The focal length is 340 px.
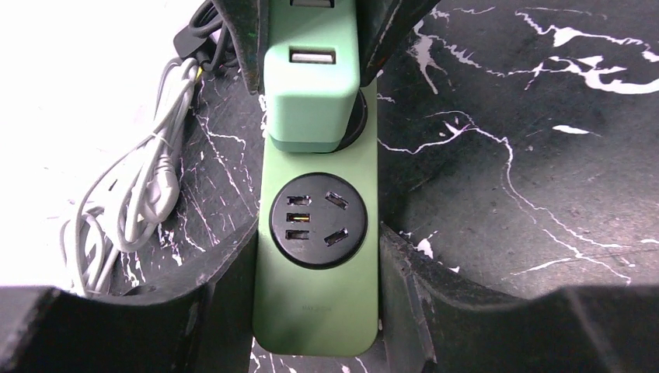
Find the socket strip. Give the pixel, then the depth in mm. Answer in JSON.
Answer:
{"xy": [315, 315], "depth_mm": 118}

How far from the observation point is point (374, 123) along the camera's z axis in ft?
0.444

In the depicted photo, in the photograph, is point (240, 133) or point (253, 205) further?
point (240, 133)

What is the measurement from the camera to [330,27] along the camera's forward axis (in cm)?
9.2

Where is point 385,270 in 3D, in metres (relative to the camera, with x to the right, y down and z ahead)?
(0.022, 0.029, 0.120)

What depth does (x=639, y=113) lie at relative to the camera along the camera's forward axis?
10.7 centimetres

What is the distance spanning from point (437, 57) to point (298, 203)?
0.100 m

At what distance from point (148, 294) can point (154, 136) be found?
237mm

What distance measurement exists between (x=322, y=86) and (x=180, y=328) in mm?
64

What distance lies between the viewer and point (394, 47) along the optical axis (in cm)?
10.0

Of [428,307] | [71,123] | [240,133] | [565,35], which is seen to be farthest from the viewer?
[71,123]

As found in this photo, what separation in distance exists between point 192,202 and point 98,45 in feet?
0.559

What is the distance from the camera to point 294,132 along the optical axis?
0.108 metres

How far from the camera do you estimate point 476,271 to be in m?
0.124

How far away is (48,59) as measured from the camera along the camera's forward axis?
283 mm

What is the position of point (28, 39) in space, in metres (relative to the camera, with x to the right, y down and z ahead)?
(-0.239, -0.122, 0.269)

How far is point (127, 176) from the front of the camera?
0.275 m

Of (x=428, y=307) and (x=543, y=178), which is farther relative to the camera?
(x=543, y=178)
